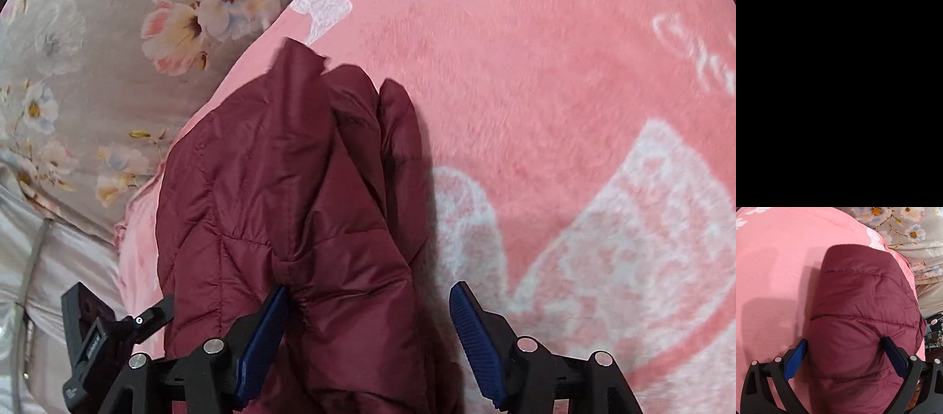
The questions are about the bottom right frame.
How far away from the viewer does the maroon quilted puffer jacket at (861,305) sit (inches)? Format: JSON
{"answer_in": 4.0}
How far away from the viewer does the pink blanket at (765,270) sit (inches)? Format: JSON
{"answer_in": 4.6}
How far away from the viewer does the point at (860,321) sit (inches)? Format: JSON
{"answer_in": 3.8}
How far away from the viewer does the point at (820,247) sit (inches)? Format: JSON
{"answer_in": 8.0}
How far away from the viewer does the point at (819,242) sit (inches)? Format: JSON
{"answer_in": 8.1}
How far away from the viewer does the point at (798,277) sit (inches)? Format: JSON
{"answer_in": 5.9}
